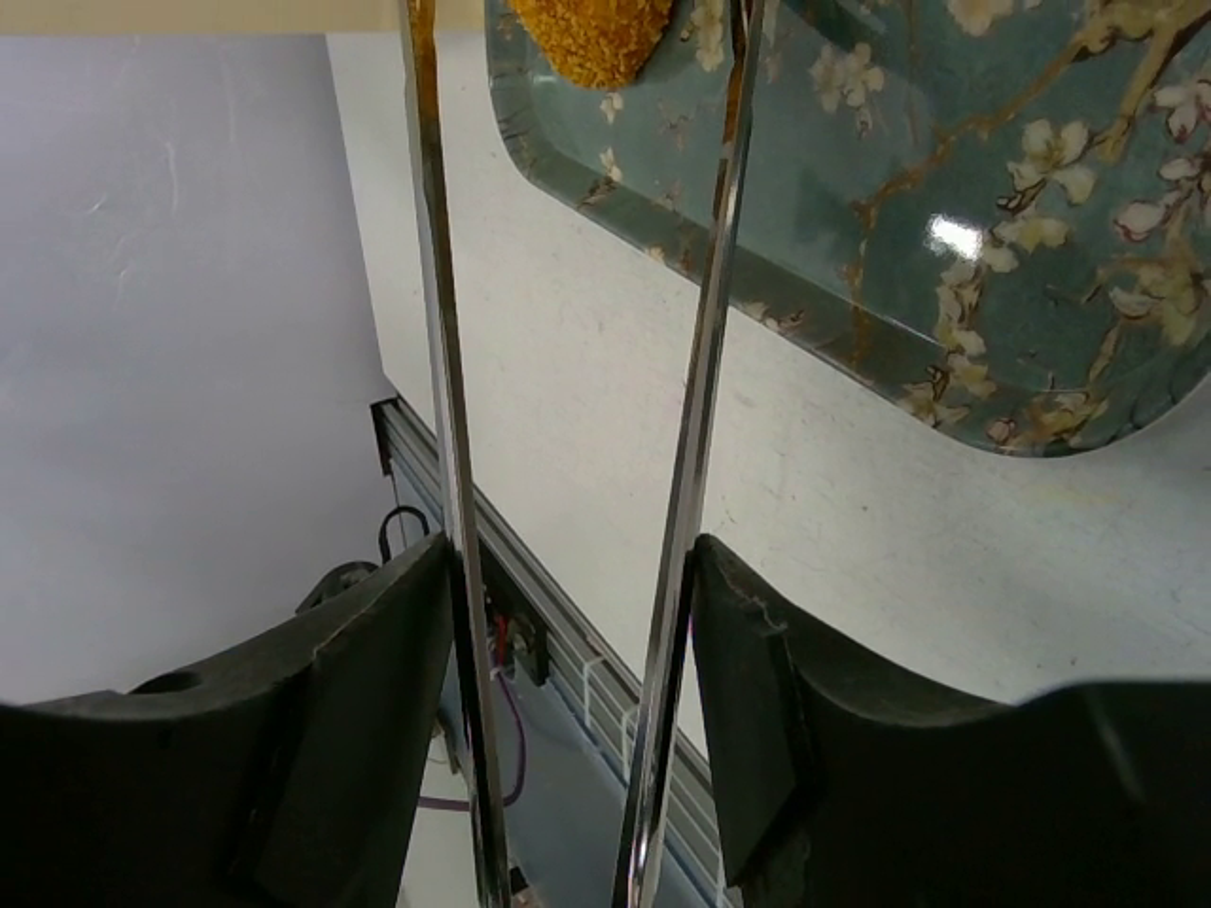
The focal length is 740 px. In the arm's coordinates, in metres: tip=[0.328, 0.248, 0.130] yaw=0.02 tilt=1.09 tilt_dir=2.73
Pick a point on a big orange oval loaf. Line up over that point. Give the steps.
Big orange oval loaf: pixel (598, 42)
Spot straight below the gripper: (952, 426)
Offset right in the image ≈ -0.128 m
Offset up in the image ≈ 0.092 m
Image right, in the arm's axes = (cos(yaw), sin(yaw)) = (cos(0.02), sin(0.02)) = (1.000, 0.020)
Image up, in the arm's axes = (-sin(yaw), cos(yaw)) = (-0.020, 1.000)
Move = offset right * image right + offset up * image up = -0.128 * (1.000, 0.020) + 0.092 * (-0.020, 1.000) = (-0.130, 0.089) m
Goal = tip + move = (0.328, 0.248) + (-0.130, 0.089) = (0.198, 0.337) m
Length of the move = sqrt((-0.130)^2 + 0.089^2) = 0.158 m
Lined up before the move (within 0.02 m)? 0.158 >= 0.02, so no
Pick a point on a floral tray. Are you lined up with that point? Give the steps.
Floral tray: pixel (977, 197)
Spot straight below the gripper: (952, 426)
Offset right in the image ≈ -0.004 m
Offset up in the image ≈ 0.059 m
Image right, in the arm's axes = (cos(yaw), sin(yaw)) = (cos(0.02), sin(0.02)) = (1.000, 0.020)
Image up, in the arm's axes = (-sin(yaw), cos(yaw)) = (-0.020, 1.000)
Move = offset right * image right + offset up * image up = -0.004 * (1.000, 0.020) + 0.059 * (-0.020, 1.000) = (-0.005, 0.059) m
Goal = tip + move = (0.328, 0.248) + (-0.005, 0.059) = (0.323, 0.307) m
Length of the move = sqrt((-0.005)^2 + 0.059^2) = 0.059 m
Lined up (within 0.02 m)? 0.059 >= 0.02, so no
